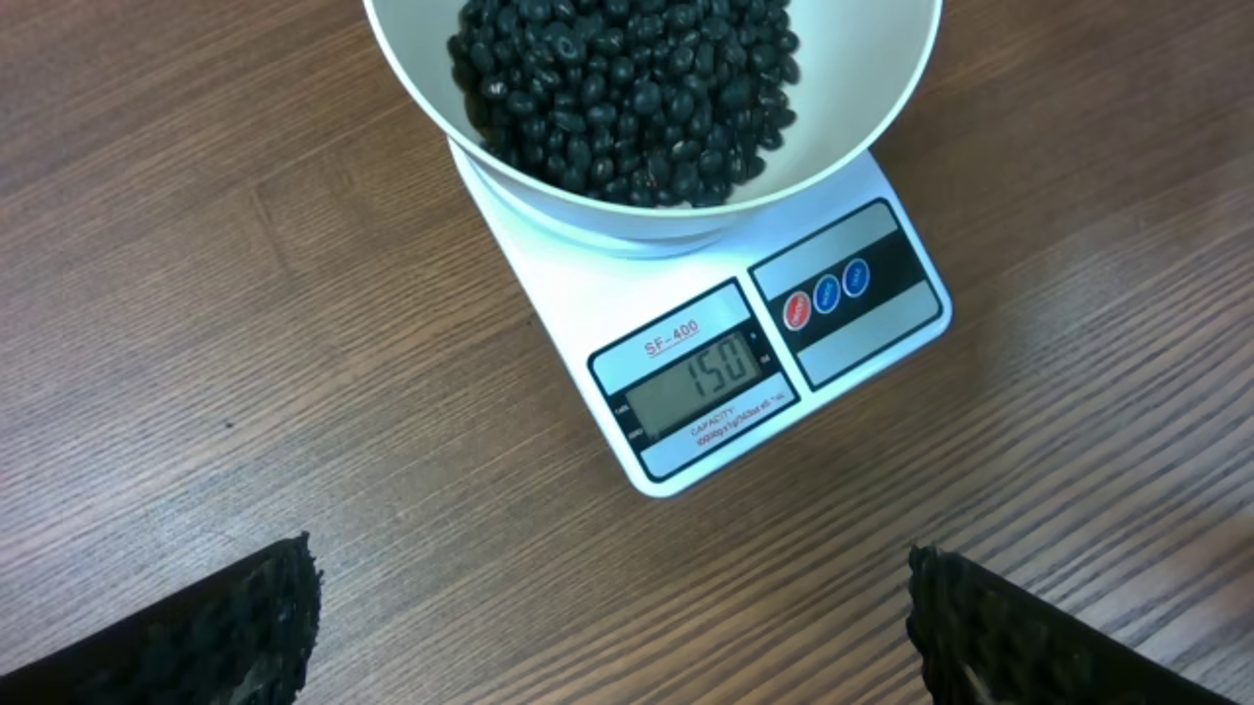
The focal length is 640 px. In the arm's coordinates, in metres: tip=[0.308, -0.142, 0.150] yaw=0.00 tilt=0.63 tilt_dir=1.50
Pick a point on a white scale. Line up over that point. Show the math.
White scale: at (716, 339)
Spot straight below the gripper: (604, 506)
Error right in the image: about 0.042 m
Error up in the image: about 0.065 m
Image right, in the arm's axes = (cos(yaw), sin(yaw)) = (cos(0.00), sin(0.00)) = (1.000, 0.000)
Image up, in the arm's axes = (-sin(yaw), cos(yaw)) = (0.000, 1.000)
Move = error right * image right + error up * image up = 0.042 * (1.000, 0.000) + 0.065 * (0.000, 1.000) = (0.042, 0.065) m
New position = tip + move = (0.308, -0.142) + (0.042, 0.065) = (0.350, -0.077) m
Length of the move = sqrt(0.042^2 + 0.065^2) = 0.077 m
Lined up before the move (within 0.02 m)? 0.077 >= 0.02, so no
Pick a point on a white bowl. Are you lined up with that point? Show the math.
White bowl: at (868, 38)
Spot straight below the gripper: (604, 506)
Error right in the image: about 0.084 m
Error up in the image: about 0.158 m
Image right, in the arm's axes = (cos(yaw), sin(yaw)) = (cos(0.00), sin(0.00)) = (1.000, 0.000)
Image up, in the arm's axes = (-sin(yaw), cos(yaw)) = (0.000, 1.000)
Move = error right * image right + error up * image up = 0.084 * (1.000, 0.000) + 0.158 * (0.000, 1.000) = (0.084, 0.158) m
New position = tip + move = (0.308, -0.142) + (0.084, 0.158) = (0.392, 0.016) m
Length of the move = sqrt(0.084^2 + 0.158^2) = 0.179 m
Lined up (within 0.02 m)? 0.179 >= 0.02, so no
